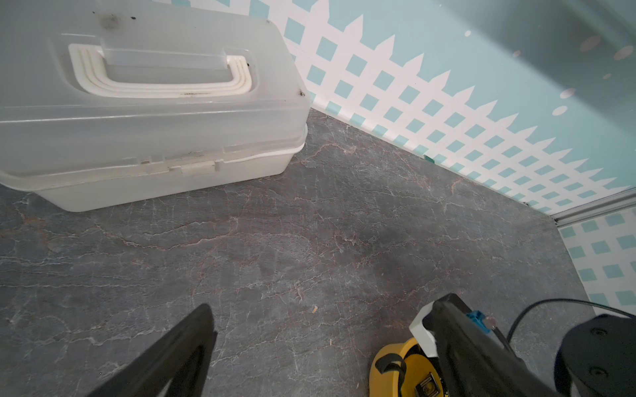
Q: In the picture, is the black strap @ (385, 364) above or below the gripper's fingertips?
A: below
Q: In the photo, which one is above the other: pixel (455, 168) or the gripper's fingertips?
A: pixel (455, 168)
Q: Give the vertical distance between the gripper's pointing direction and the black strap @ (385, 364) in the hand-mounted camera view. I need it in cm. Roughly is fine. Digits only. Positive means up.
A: -17
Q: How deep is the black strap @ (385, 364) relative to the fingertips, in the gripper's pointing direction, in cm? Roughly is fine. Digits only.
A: 7
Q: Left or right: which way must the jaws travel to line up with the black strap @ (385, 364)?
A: right
